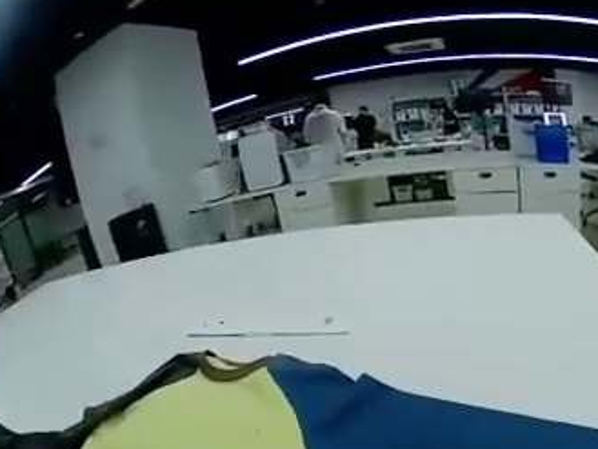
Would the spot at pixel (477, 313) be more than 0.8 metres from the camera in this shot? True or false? False
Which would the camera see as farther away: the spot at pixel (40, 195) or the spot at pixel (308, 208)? spot at pixel (40, 195)
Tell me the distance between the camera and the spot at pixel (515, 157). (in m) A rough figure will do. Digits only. 2.4
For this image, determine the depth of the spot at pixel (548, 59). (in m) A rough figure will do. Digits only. 4.8
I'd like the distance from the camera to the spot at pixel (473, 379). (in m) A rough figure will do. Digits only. 0.3
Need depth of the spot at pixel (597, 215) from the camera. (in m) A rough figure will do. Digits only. 3.0
